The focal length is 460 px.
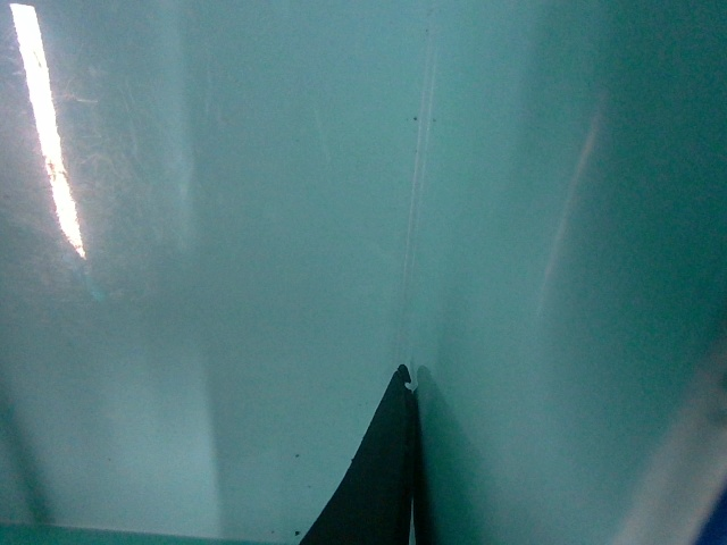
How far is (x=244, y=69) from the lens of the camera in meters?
0.096

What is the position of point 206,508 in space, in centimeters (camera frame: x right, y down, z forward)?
(-5.1, 7.0, 13.9)

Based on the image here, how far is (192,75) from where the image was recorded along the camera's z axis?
9.6 centimetres

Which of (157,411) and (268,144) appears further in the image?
(157,411)

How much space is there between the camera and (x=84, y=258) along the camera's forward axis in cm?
11.2

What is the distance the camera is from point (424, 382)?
3.72 inches

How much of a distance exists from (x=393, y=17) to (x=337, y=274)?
5.7 centimetres

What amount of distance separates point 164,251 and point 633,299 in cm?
10.1

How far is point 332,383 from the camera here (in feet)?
0.413

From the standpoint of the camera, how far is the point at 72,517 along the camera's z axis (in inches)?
5.40

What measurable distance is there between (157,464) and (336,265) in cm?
8.5

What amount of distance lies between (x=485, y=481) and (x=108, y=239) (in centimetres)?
9.9

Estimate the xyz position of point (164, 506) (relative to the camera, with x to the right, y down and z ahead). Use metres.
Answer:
(-0.063, 0.069, 0.138)

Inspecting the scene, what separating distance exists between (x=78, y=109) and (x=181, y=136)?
2.2cm

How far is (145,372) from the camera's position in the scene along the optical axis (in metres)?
0.138

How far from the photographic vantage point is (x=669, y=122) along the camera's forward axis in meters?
0.048

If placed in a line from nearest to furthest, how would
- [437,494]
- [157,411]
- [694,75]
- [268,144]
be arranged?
1. [694,75]
2. [437,494]
3. [268,144]
4. [157,411]

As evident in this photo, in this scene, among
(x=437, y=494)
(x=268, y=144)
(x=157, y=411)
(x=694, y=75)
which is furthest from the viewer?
(x=157, y=411)

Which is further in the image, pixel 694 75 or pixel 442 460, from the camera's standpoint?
pixel 442 460

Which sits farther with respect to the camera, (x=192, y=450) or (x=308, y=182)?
(x=192, y=450)

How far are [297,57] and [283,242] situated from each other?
0.041 m

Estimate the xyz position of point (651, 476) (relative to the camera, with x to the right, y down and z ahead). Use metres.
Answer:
(0.033, 0.023, 0.052)

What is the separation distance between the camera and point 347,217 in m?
0.107
